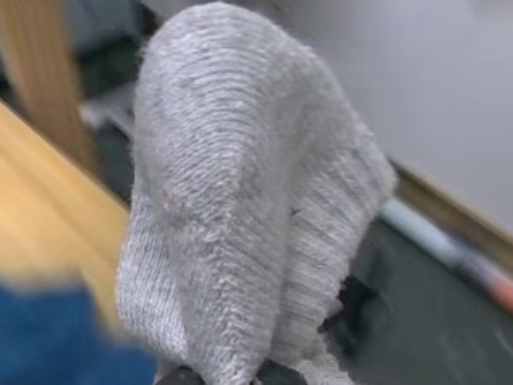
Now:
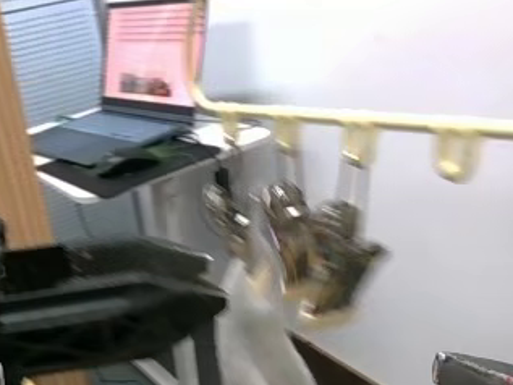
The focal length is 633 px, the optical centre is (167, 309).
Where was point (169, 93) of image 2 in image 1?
out of view
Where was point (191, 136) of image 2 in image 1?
out of view
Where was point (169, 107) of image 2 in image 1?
out of view
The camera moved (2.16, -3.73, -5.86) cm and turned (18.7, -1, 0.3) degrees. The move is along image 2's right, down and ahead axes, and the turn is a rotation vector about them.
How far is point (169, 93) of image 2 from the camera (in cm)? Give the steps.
Match in image 1: out of view, so can't triangulate
Depth by eye ~ 127.7 cm
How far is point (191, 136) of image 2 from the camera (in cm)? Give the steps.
Match in image 1: out of view, so can't triangulate
Depth by eye ~ 116.7 cm
